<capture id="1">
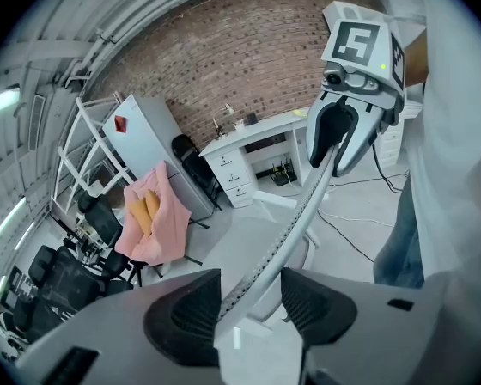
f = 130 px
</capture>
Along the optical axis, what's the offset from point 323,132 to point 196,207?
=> ~1348mm
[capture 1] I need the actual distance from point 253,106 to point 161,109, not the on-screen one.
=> ~1016mm
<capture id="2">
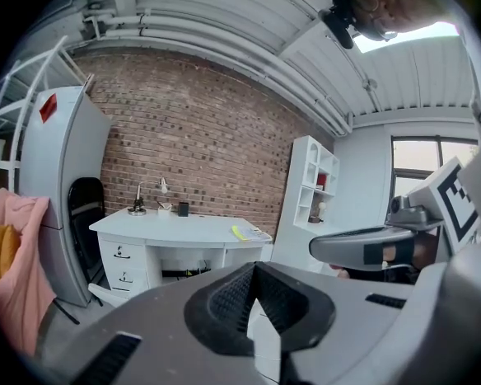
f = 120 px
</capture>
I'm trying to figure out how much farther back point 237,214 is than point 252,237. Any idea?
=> ~617mm
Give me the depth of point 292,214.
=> ~1465mm
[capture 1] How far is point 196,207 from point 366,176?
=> ~1992mm
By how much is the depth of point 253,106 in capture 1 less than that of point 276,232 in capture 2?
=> 343mm
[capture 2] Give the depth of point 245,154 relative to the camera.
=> ~1419mm
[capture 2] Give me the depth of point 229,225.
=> ~1084mm
